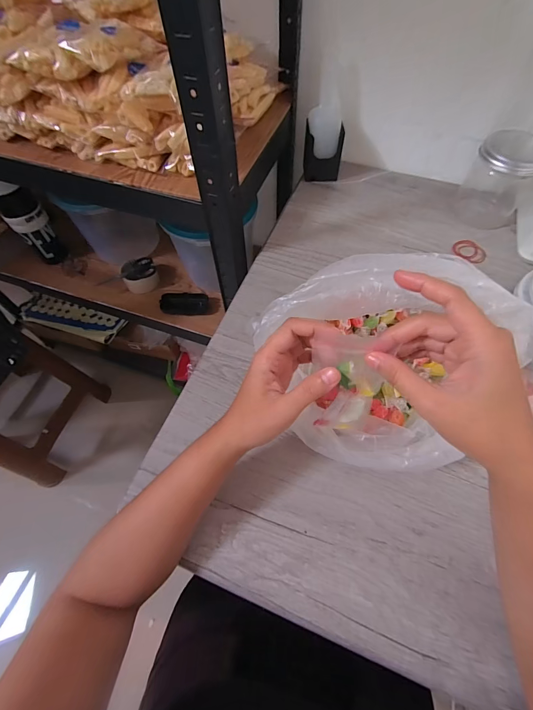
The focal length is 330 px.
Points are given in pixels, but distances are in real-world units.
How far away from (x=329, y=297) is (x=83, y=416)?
1.045 metres

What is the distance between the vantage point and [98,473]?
3.790 feet

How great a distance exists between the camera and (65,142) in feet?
1.562

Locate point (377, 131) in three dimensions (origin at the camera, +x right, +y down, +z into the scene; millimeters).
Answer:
(193, -390, 573)

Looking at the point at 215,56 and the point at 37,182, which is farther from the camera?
the point at 37,182

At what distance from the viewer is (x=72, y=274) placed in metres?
0.880

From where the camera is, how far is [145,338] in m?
1.061

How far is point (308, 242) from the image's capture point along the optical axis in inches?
20.57

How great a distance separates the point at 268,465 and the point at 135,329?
86.9cm

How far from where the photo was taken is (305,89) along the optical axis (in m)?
0.553

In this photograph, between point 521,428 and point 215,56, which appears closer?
point 521,428

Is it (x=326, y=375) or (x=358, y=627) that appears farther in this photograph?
(x=358, y=627)

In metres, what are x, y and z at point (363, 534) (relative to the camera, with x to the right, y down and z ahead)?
(0.093, 0.171, 0.314)

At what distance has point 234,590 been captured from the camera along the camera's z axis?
299 millimetres

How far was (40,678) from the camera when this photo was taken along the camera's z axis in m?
0.218

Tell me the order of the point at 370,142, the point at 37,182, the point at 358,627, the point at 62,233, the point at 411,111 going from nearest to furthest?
the point at 358,627
the point at 411,111
the point at 370,142
the point at 37,182
the point at 62,233

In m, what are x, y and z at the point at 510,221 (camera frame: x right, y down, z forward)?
(0.392, -0.215, 0.530)

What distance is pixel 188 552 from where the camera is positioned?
0.309 metres

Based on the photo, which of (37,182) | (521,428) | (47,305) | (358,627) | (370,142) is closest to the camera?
(521,428)

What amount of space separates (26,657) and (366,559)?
0.894ft

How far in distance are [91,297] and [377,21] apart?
30.37 inches

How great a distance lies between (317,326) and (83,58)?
43.2 centimetres

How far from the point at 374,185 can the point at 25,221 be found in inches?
30.39
